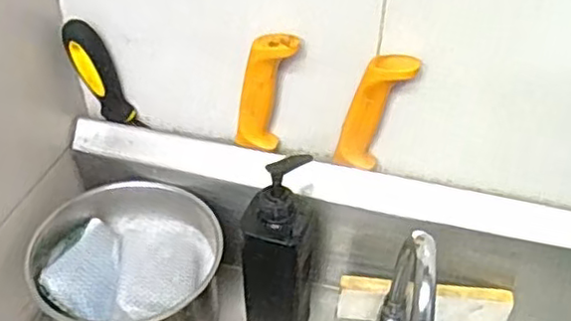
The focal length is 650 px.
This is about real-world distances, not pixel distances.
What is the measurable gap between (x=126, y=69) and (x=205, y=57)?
8.7 centimetres

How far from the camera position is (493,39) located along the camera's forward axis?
53.5 centimetres

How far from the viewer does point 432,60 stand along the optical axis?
560 mm

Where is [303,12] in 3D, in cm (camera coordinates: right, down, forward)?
(1.7, -12.8, 56.9)

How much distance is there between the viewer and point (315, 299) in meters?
0.71

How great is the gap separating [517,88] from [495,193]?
4.71 inches

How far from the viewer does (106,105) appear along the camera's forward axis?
2.265 feet

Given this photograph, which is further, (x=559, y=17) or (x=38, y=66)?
(x=38, y=66)

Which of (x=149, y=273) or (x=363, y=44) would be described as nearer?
(x=363, y=44)

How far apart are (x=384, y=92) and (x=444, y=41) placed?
0.218ft

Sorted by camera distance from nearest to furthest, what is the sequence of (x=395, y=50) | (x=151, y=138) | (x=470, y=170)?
(x=395, y=50) < (x=470, y=170) < (x=151, y=138)

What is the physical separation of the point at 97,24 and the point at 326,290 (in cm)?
35.6

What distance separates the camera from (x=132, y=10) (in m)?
0.63

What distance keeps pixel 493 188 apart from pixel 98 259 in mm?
396

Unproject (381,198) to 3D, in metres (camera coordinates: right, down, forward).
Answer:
(0.099, 0.039, 0.658)

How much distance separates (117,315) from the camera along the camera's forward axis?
24.07 inches

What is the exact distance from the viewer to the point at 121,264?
0.64 meters

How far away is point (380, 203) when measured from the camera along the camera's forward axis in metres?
0.66

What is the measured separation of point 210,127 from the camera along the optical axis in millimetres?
677

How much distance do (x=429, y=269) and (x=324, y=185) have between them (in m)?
0.24

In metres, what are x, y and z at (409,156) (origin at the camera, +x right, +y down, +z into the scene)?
(0.122, -0.004, 0.630)

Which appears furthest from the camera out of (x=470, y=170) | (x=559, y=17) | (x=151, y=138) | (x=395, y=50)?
(x=151, y=138)

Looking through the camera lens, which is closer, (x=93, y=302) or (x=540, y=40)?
(x=540, y=40)
